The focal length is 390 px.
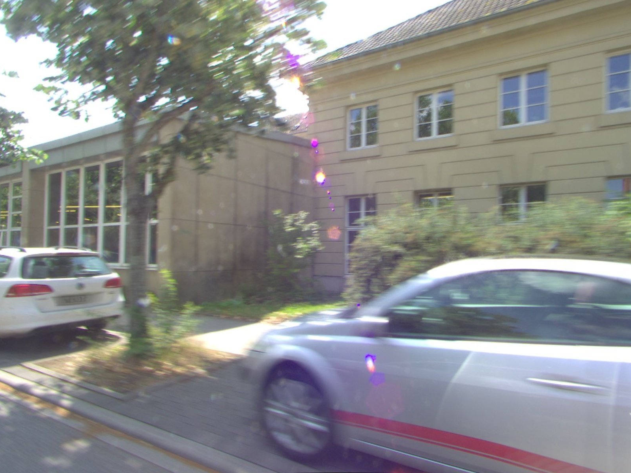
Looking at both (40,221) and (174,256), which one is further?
(40,221)

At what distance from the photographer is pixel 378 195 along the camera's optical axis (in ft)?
42.8

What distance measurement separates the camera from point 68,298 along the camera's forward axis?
6.07 meters

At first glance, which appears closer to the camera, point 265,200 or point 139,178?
point 139,178

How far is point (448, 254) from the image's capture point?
22.0ft

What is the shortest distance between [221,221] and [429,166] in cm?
656

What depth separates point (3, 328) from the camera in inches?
224

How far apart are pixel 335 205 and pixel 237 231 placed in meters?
4.17

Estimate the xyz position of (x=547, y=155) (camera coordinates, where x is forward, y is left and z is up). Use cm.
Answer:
(1024, -635, 215)

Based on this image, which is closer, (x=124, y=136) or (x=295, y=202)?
(x=124, y=136)

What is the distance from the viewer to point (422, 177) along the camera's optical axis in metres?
12.3

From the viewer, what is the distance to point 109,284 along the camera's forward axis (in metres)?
6.65

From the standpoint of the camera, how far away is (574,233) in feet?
18.5

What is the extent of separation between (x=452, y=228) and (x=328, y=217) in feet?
22.4

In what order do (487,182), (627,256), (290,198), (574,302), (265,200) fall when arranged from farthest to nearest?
1. (290,198)
2. (265,200)
3. (487,182)
4. (627,256)
5. (574,302)

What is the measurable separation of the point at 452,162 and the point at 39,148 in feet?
44.2

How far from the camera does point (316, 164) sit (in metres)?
14.6

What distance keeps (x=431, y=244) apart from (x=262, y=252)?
6.29 m

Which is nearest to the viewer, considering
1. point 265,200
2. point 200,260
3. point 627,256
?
point 627,256

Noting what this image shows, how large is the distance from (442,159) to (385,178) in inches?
78.0

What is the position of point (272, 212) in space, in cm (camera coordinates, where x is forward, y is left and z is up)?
(1256, 136, 74)

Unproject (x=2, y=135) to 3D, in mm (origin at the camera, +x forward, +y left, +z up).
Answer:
(10750, 8194, 2559)

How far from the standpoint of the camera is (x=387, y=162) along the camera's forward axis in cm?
1293
